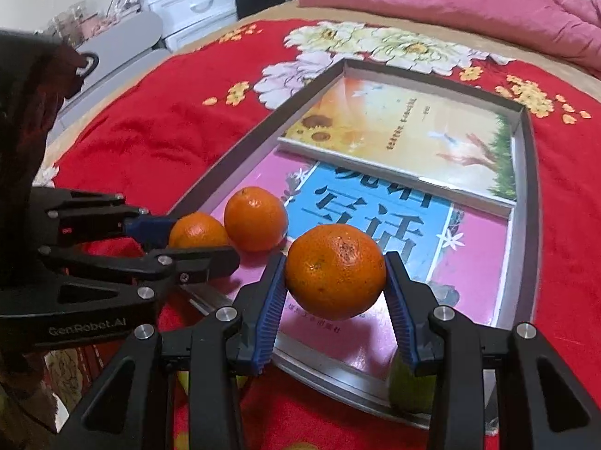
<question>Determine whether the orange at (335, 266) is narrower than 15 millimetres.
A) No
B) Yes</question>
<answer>A)</answer>
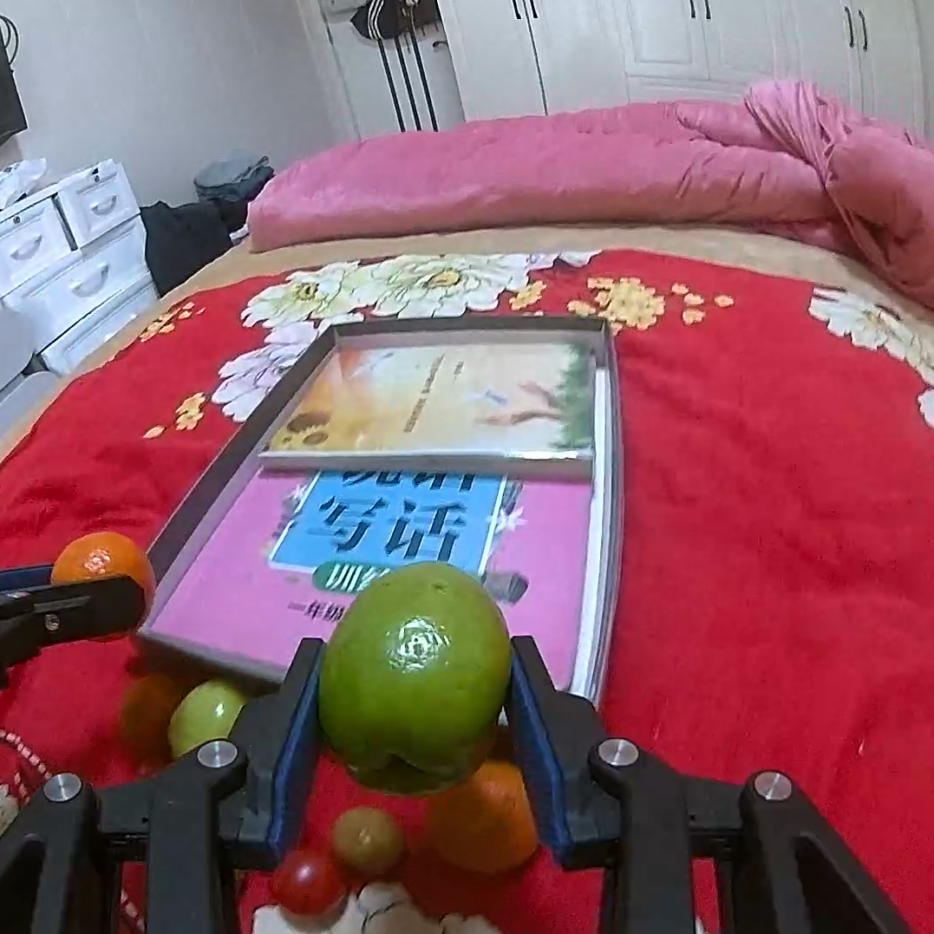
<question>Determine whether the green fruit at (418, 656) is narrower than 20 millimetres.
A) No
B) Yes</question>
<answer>A)</answer>
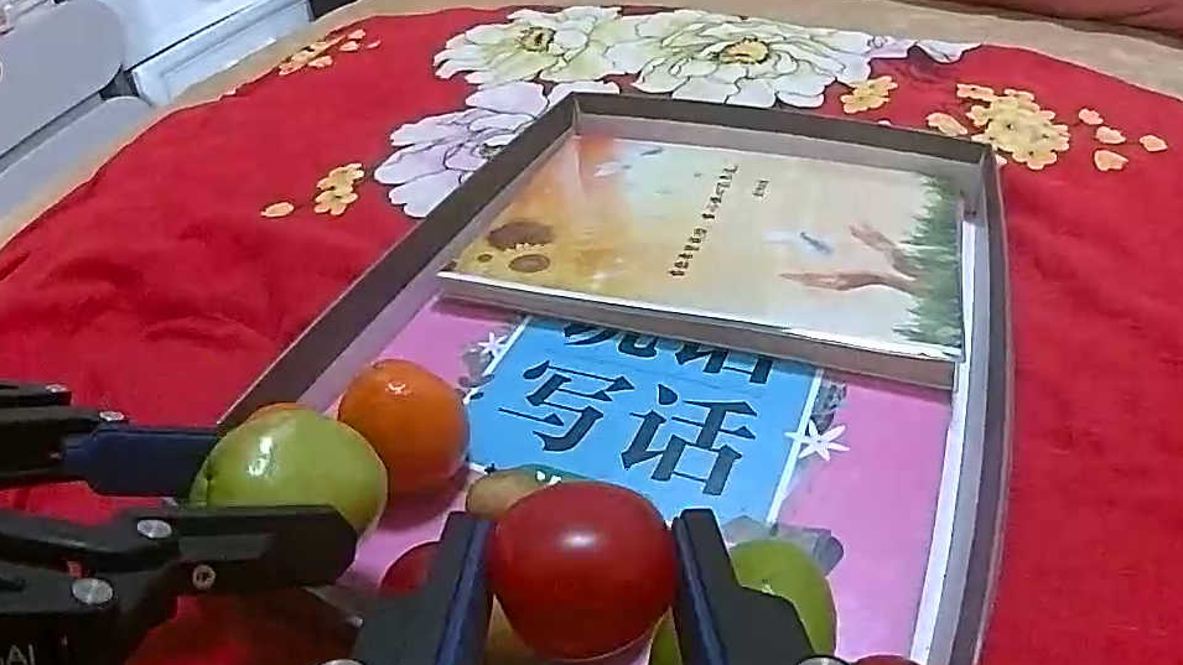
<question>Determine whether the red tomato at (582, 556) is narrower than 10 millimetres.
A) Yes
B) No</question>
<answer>B)</answer>
